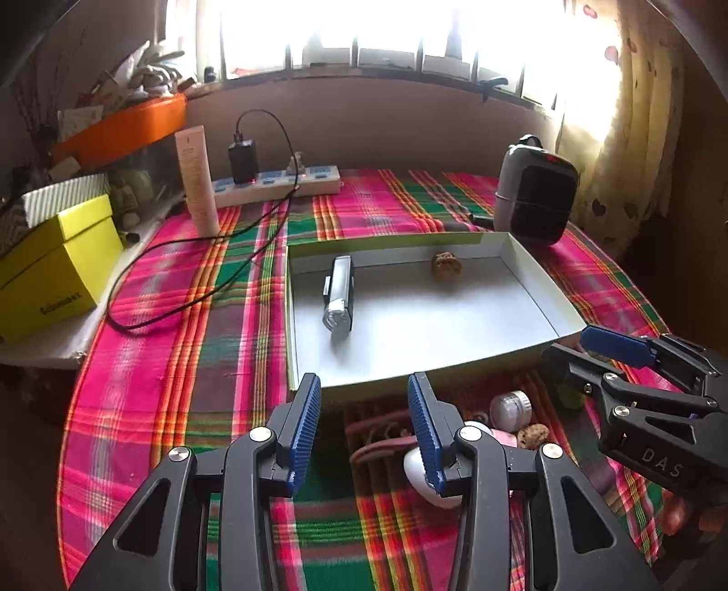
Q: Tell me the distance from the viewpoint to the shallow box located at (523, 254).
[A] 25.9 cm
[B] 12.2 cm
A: A
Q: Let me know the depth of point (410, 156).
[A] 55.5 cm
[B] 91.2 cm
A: A
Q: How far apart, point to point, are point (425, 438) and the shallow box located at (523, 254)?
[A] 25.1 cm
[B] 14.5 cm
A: A
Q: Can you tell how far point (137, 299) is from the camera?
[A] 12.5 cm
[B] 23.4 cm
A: B
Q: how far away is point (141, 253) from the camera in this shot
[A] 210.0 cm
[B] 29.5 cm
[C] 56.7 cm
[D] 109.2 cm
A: B
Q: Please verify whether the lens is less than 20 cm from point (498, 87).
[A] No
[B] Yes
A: A
